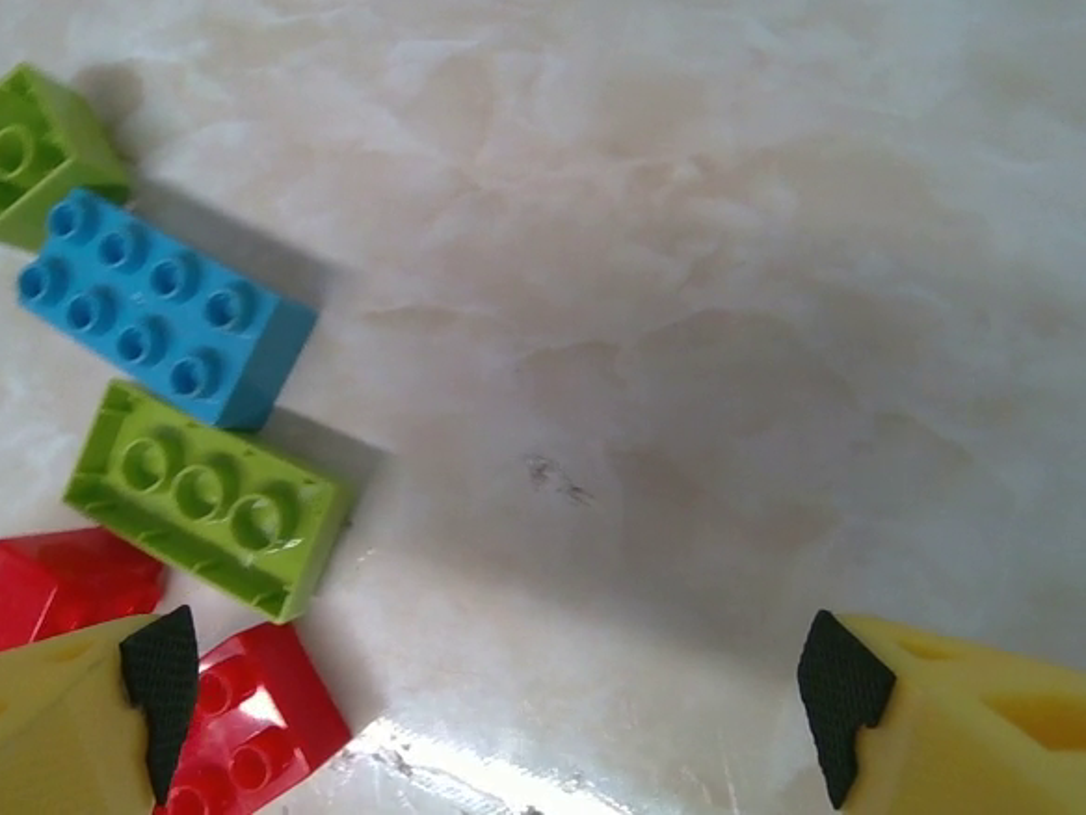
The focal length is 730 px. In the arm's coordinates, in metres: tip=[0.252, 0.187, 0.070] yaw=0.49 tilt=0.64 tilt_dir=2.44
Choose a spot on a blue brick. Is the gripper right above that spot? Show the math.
Blue brick: pixel (207, 339)
Spot straight below the gripper: (573, 586)
Offset right in the image ≈ -0.075 m
Offset up in the image ≈ 0.053 m
Image right, in the arm's axes = (cos(yaw), sin(yaw)) = (cos(0.49), sin(0.49)) = (0.882, 0.471)
Image up, in the arm's axes = (-sin(yaw), cos(yaw)) = (-0.471, 0.882)
Move = offset right * image right + offset up * image up = -0.075 * (0.882, 0.471) + 0.053 * (-0.471, 0.882) = (-0.091, 0.011) m
Goal = tip + move = (0.252, 0.187) + (-0.091, 0.011) = (0.161, 0.198) m
Distance to move = sqrt((-0.091)^2 + 0.011^2) = 0.092 m
Lined up (within 0.02 m)? 0.092 >= 0.02, so no
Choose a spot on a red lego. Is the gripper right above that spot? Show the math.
Red lego: pixel (47, 583)
Spot straight below the gripper: (573, 586)
Offset right in the image ≈ -0.102 m
Offset up in the image ≈ 0.001 m
Image right, in the arm's axes = (cos(yaw), sin(yaw)) = (cos(0.49), sin(0.49)) = (0.882, 0.471)
Image up, in the arm's axes = (-sin(yaw), cos(yaw)) = (-0.471, 0.882)
Move = offset right * image right + offset up * image up = -0.102 * (0.882, 0.471) + 0.001 * (-0.471, 0.882) = (-0.090, -0.047) m
Goal = tip + move = (0.252, 0.187) + (-0.090, -0.047) = (0.162, 0.140) m
Distance to move = sqrt((-0.090)^2 + (-0.047)^2) = 0.102 m
Lined up (within 0.02 m)? 0.102 >= 0.02, so no
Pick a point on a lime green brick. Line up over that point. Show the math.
Lime green brick: pixel (30, 144)
Spot straight below the gripper: (573, 586)
Offset right in the image ≈ -0.123 m
Offset up in the image ≈ 0.102 m
Image right, in the arm's axes = (cos(yaw), sin(yaw)) = (cos(0.49), sin(0.49)) = (0.882, 0.471)
Image up, in the arm's axes = (-sin(yaw), cos(yaw)) = (-0.471, 0.882)
Move = offset right * image right + offset up * image up = -0.123 * (0.882, 0.471) + 0.102 * (-0.471, 0.882) = (-0.157, 0.032) m
Goal = tip + move = (0.252, 0.187) + (-0.157, 0.032) = (0.095, 0.219) m
Distance to move = sqrt((-0.157)^2 + 0.032^2) = 0.160 m
Already lined up (within 0.02 m)? 0.160 >= 0.02, so no
